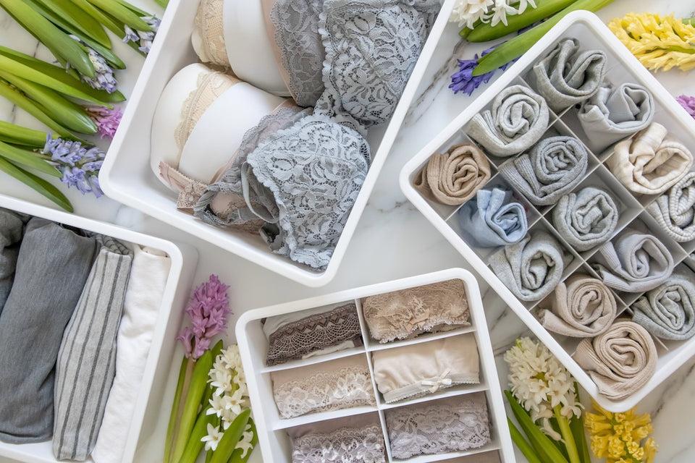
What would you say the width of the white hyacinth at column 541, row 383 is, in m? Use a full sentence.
To fit around the white hyacinth at column 541, row 383, the fingers should spread 0.066 m.
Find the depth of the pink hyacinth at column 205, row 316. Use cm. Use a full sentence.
From the viewpoint of this photo, the pink hyacinth at column 205, row 316 is 84.0 cm away.
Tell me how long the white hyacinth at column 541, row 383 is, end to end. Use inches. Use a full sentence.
The estimated length of the white hyacinth at column 541, row 383 is 4.7 in.
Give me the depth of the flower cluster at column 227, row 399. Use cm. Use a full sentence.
The distance from the camera to the flower cluster at column 227, row 399 is 80.9 cm.
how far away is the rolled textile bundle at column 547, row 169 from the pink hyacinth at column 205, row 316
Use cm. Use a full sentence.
distance from the pink hyacinth at column 205, row 316 to the rolled textile bundle at column 547, row 169 is roughly 42.1 cm
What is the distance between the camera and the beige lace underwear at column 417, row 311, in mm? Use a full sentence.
The z-distance from the camera to the beige lace underwear at column 417, row 311 is 783 mm.
